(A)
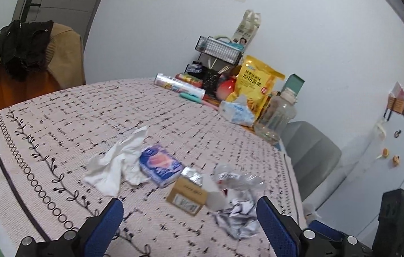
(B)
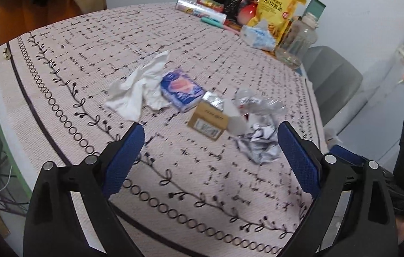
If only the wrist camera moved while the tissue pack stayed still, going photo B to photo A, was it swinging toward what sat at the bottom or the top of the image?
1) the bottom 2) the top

2

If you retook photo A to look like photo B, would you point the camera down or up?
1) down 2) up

1

